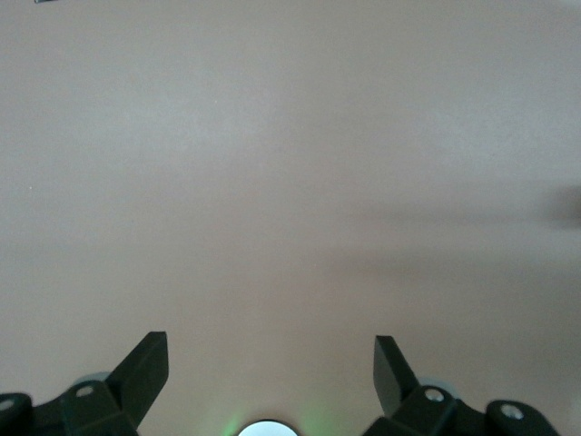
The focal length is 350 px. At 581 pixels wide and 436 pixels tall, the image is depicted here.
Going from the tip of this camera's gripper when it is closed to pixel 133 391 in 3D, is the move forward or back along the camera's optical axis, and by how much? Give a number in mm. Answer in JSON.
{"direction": "back", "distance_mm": 44}

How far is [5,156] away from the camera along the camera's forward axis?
641 millimetres

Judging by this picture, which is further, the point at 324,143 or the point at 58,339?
the point at 58,339

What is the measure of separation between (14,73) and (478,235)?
893 mm

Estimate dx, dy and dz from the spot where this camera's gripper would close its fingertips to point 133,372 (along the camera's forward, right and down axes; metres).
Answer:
(-0.045, -0.044, -0.011)

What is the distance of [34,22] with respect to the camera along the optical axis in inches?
23.70

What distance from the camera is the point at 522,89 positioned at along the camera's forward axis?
0.62 metres

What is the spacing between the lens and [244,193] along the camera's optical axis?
0.65 metres

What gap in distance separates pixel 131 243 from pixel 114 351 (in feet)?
0.76

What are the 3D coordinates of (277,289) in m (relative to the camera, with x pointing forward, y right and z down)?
(0.685, -0.031, 0.131)

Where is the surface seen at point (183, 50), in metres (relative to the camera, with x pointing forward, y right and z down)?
(0.610, -0.191, -0.299)

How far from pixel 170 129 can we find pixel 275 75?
212 millimetres

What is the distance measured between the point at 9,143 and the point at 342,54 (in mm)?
622

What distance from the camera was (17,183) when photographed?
650 mm

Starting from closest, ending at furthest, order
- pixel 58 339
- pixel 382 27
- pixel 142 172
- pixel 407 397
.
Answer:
pixel 407 397 < pixel 382 27 < pixel 142 172 < pixel 58 339

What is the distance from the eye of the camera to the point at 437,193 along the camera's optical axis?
2.138 ft

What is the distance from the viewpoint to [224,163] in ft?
2.11

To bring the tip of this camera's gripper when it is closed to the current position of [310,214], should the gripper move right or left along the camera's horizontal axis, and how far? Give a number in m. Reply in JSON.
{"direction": "right", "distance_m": 0.043}

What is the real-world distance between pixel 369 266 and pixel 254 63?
0.43 meters

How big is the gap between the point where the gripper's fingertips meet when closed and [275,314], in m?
0.54

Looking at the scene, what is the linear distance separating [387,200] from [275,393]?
0.45 metres

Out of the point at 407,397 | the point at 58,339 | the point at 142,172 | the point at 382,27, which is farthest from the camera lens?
the point at 58,339

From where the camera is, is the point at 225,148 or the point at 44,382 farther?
the point at 44,382

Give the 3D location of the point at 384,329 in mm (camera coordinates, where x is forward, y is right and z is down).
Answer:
(698, 181, 213)

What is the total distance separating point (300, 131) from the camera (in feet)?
2.08

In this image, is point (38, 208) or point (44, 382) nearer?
point (38, 208)

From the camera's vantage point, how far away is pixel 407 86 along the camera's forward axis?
0.62 metres
